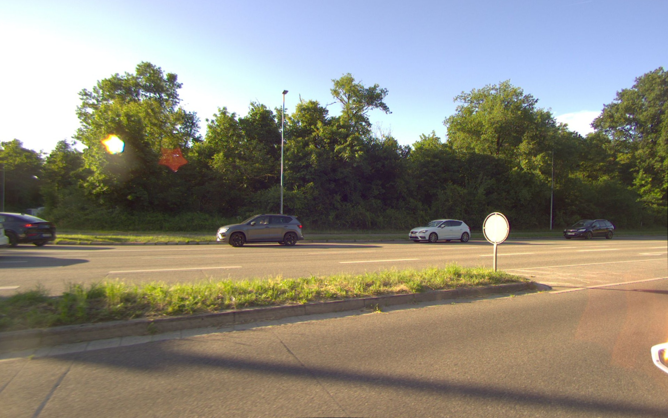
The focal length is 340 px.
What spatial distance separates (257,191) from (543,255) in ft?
73.2

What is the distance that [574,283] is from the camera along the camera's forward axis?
304 inches

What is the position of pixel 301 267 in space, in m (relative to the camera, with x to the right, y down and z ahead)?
(-0.95, 1.44, 9.18)

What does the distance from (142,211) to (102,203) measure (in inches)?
180

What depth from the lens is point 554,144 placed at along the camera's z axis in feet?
121

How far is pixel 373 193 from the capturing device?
34394 mm

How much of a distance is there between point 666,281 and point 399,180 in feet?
85.3

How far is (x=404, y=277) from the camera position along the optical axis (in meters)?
6.63

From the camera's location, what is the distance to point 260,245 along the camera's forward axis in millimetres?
16098

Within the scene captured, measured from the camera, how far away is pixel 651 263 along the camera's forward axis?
11047mm

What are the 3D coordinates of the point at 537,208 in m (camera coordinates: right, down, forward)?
(24.10, -0.31, 41.07)

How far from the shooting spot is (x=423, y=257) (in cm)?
1174

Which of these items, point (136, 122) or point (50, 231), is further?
point (136, 122)

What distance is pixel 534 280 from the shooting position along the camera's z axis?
7.93 m

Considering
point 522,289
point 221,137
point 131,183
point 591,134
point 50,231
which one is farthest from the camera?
point 591,134

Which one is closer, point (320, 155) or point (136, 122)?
point (136, 122)

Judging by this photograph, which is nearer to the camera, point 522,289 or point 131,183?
point 522,289

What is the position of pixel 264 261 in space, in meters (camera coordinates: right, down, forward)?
(-2.20, 1.46, 10.54)

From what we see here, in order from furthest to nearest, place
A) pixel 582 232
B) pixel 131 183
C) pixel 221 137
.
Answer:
pixel 221 137
pixel 582 232
pixel 131 183

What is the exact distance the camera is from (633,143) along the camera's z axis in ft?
166

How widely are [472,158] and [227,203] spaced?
2663 centimetres

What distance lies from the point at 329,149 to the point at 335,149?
0.95 meters

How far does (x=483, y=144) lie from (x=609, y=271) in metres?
30.9
